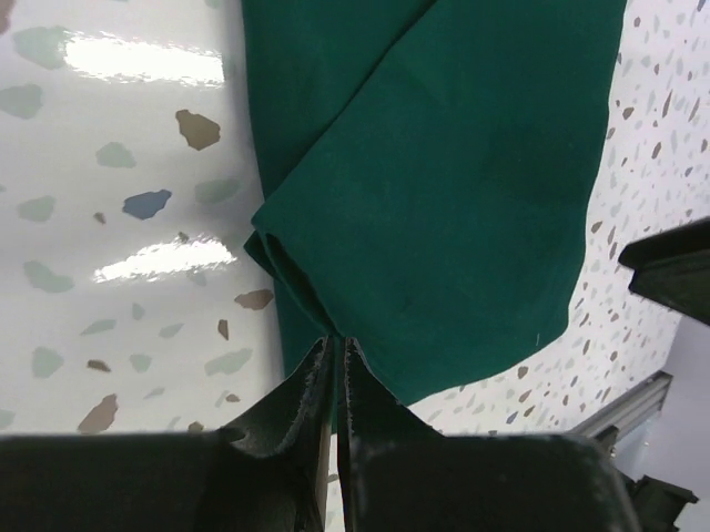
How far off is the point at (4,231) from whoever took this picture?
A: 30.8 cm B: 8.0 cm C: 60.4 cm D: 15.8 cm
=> D
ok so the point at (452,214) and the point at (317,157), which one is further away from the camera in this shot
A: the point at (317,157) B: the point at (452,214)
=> B
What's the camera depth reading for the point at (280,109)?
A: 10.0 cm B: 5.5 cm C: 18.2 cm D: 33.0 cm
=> C
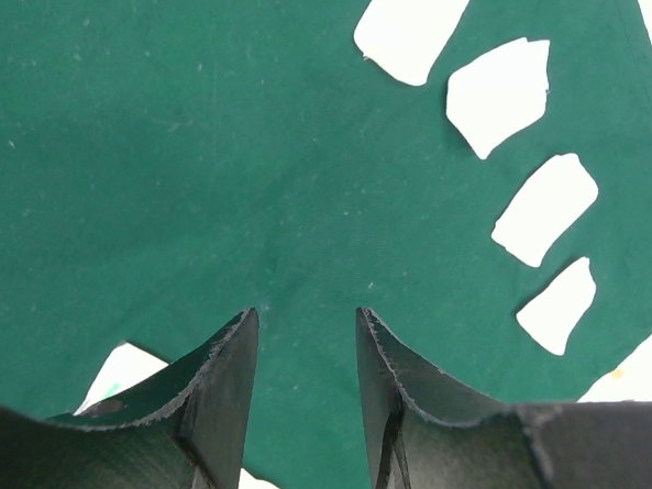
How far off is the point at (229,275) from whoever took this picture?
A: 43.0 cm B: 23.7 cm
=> B
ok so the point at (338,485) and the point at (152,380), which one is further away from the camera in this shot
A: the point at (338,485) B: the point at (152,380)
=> A
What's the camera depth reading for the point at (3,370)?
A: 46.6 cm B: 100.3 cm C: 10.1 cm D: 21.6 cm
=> D
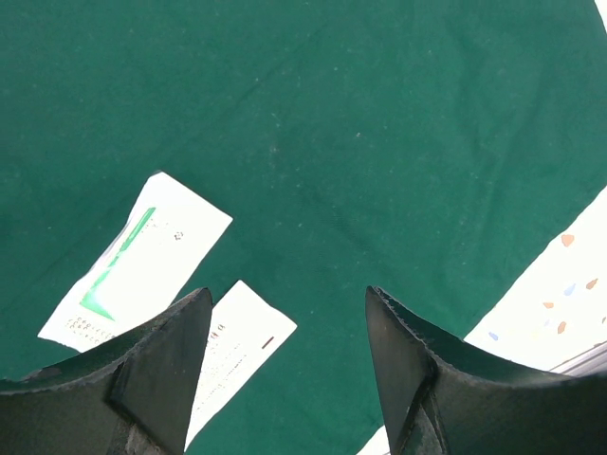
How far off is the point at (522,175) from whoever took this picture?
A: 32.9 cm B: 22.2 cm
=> A
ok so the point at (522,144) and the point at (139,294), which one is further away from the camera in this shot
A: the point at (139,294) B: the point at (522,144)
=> B
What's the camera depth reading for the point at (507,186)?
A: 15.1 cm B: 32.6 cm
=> B
